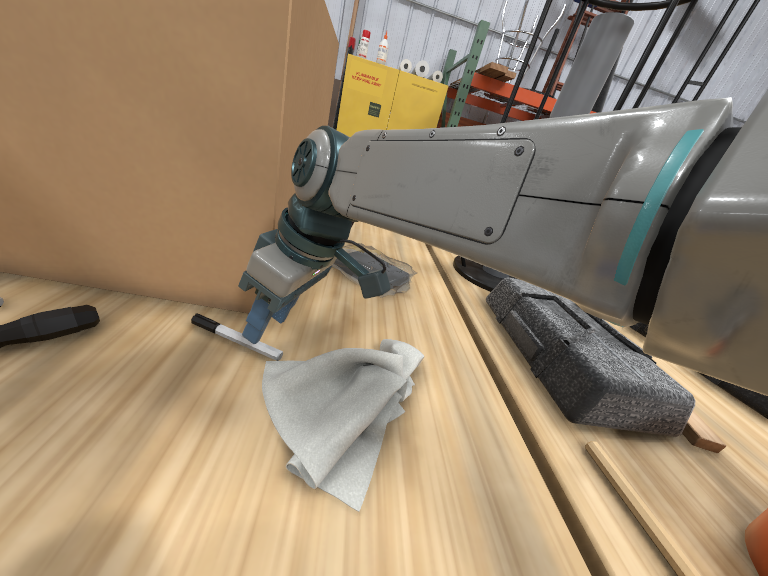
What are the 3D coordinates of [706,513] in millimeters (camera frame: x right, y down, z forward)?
(389, 272, 354)

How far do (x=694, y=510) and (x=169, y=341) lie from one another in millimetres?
682

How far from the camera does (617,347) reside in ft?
1.656

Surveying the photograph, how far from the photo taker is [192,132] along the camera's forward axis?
344 mm

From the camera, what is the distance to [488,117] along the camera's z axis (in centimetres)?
352.8

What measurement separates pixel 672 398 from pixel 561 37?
4283 mm

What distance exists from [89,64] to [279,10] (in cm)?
21.0

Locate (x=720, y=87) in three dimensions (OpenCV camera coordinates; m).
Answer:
(4.015, -2.392, 3.504)

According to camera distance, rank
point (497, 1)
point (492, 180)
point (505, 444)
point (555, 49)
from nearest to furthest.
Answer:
point (492, 180) → point (505, 444) → point (497, 1) → point (555, 49)

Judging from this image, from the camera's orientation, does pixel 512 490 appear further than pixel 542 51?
No

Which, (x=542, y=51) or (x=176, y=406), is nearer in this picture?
(x=176, y=406)

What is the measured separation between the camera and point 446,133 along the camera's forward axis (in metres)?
0.154

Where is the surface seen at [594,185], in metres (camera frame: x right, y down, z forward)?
(0.072, -0.035, 0.101)

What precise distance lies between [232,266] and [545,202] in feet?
1.385

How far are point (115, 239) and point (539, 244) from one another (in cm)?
51.4

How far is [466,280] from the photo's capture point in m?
0.823

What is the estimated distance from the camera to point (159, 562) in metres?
0.208

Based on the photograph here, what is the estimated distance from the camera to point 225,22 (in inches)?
11.79

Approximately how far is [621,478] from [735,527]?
146 millimetres

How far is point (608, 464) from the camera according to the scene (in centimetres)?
36.2

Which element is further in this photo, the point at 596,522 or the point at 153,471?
the point at 596,522

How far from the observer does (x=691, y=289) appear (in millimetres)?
78

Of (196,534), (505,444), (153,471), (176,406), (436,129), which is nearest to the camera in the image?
(436,129)
